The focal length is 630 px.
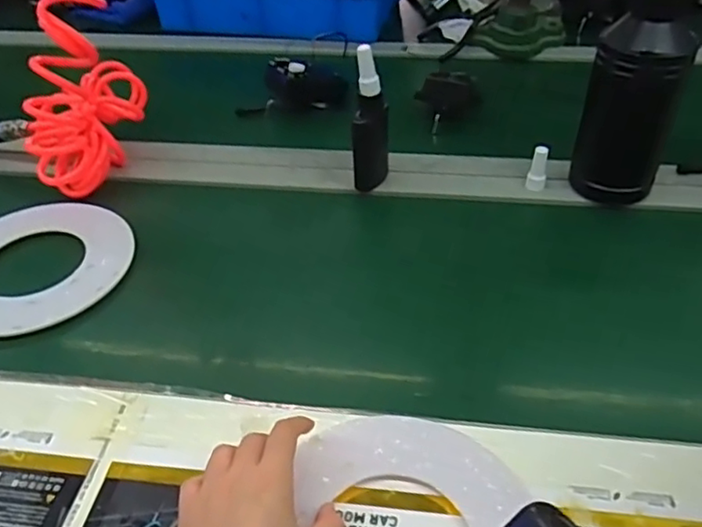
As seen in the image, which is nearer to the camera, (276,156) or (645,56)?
(645,56)

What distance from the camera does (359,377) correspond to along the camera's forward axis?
3.036 ft

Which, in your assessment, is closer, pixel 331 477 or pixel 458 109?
pixel 331 477

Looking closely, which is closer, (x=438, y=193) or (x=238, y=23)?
(x=438, y=193)

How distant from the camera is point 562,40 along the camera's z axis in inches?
40.15

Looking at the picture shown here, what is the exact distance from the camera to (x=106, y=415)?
490 millimetres

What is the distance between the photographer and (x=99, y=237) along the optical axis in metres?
0.657

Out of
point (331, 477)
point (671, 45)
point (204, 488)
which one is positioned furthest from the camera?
point (671, 45)

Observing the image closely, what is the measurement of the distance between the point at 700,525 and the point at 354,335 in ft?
1.739

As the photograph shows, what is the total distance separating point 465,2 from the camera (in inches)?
41.76

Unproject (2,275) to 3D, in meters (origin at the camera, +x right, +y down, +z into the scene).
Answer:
(-0.346, 0.012, 0.624)

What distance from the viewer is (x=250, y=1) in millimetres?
1045

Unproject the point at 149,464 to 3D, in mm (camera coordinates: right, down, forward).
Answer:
(-149, 149, 464)

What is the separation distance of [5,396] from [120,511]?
0.151 metres

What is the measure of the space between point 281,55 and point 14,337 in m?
0.513

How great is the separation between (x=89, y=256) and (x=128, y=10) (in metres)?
0.670

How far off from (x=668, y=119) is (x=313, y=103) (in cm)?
47.3

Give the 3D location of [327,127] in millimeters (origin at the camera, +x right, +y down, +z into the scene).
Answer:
(-36, -204, 943)

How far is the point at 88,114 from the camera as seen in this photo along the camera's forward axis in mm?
718

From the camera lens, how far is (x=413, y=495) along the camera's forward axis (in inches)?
17.17

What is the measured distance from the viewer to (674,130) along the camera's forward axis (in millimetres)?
723

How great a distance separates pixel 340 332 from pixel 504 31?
54.5 cm

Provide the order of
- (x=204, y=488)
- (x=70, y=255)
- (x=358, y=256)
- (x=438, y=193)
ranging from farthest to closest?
(x=358, y=256) > (x=438, y=193) > (x=70, y=255) > (x=204, y=488)
